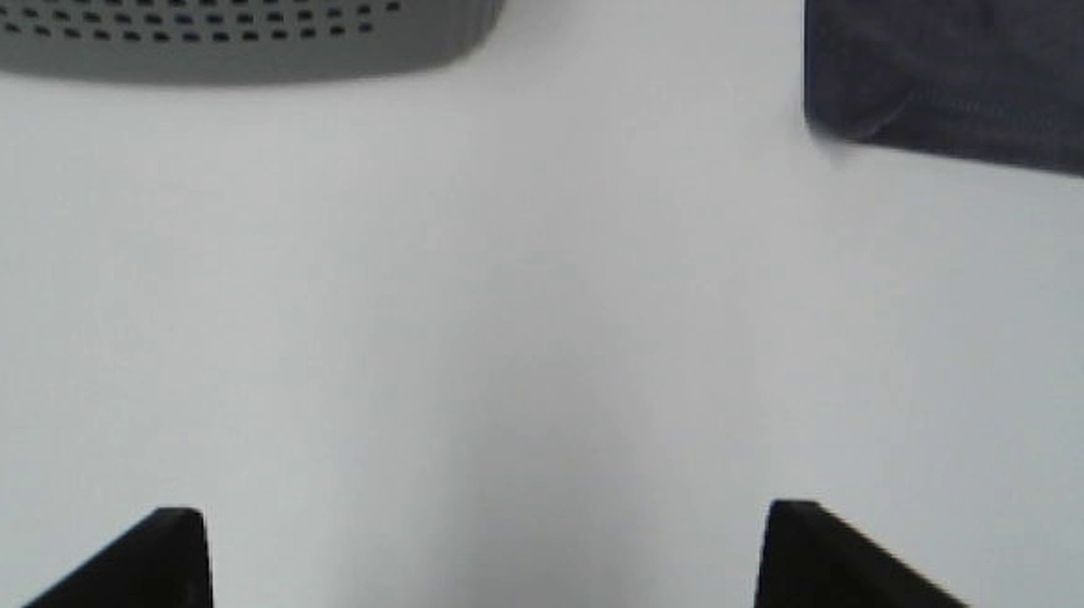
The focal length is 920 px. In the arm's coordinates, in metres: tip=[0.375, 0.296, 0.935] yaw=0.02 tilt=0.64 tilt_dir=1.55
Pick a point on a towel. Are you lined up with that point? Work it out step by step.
Towel: pixel (943, 36)
Going straight down, the gripper lands at: (445, 583)
Gap right in the picture: about 0.206 m
Gap up in the picture: about 0.229 m
Picture right, in the arm's axes = (cos(yaw), sin(yaw)) = (cos(0.02), sin(0.02)) = (1.000, 0.020)
Picture up, in the arm's axes = (-sin(yaw), cos(yaw)) = (-0.020, 1.000)
Move = gap right * picture right + gap up * picture up = 0.206 * (1.000, 0.020) + 0.229 * (-0.020, 1.000) = (0.201, 0.233) m
New position = tip + move = (0.375, 0.296) + (0.201, 0.233) = (0.576, 0.529) m
Distance to move = sqrt(0.201^2 + 0.233^2) = 0.308 m
Lined up (within 0.02 m)? 0.308 >= 0.02, so no
